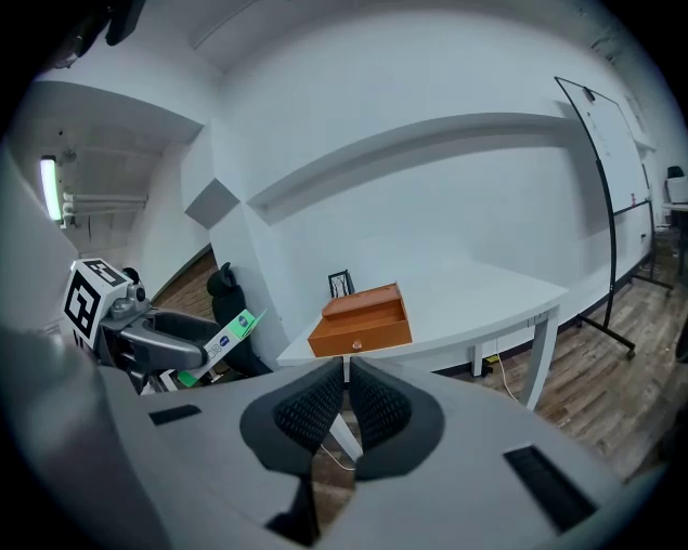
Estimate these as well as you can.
**How far away does the spot at column 444, row 175 sit from the point where this was shot?
[A] 139.8 centimeters [B] 265.1 centimeters [C] 73.7 centimeters**
C

**Roughly how much farther back than the container at column 363, row 319 is the spot at column 268, row 147?
[A] 109.3 centimeters [B] 210.3 centimeters [C] 29.6 centimeters [D] 56.8 centimeters**
C

**Which of the two, the spot at column 206, row 260 or the spot at column 319, row 154, is further from the camera?
[A] the spot at column 319, row 154 [B] the spot at column 206, row 260**
B

**From the camera's point of view, is the spot at column 215, row 152 or the spot at column 430, row 319 farther away?
[A] the spot at column 215, row 152 [B] the spot at column 430, row 319**
A

**Estimate the camera's range to the spot at column 358, row 172.
[A] 85.2 centimeters [B] 132.4 centimeters**
A

**how far the spot at column 430, row 319 from the container at column 363, row 319
[A] 19.4 centimeters [B] 4.4 centimeters [C] 2.1 centimeters [D] 9.2 centimeters**
A

